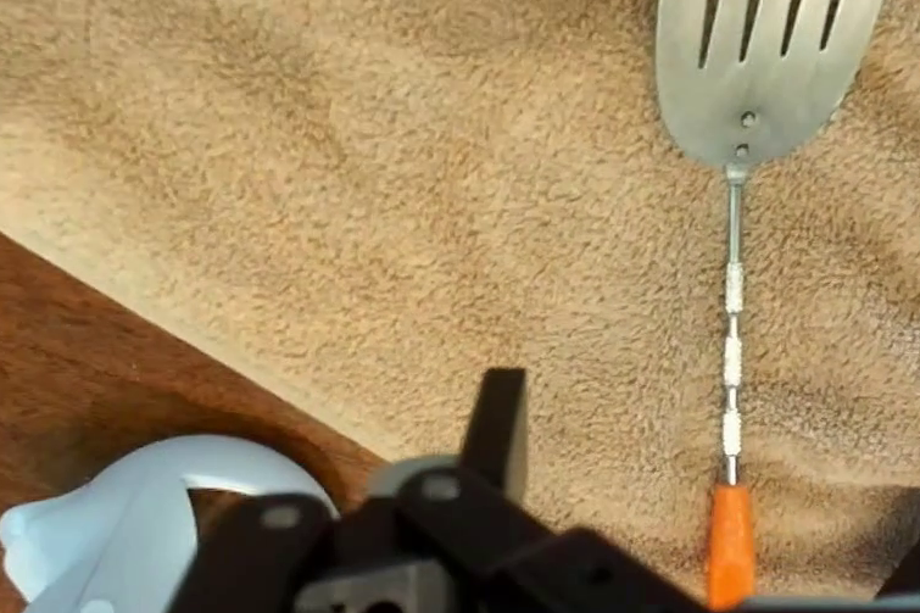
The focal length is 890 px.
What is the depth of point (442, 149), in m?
0.281
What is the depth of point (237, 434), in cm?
31.2
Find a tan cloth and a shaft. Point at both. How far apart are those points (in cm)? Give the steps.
Tan cloth: at (271, 81), depth ≈ 26.8 cm
Shaft: at (736, 184), depth ≈ 30.1 cm
Gap across the image ≈ 14.7 cm
Depth gap = 30.1 - 26.8 = 3.3 cm
Total distance = √(gap across the image² + depth gap²) = √(14.7² + 3.3²) = 15.1 cm
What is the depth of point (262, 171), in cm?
27.7
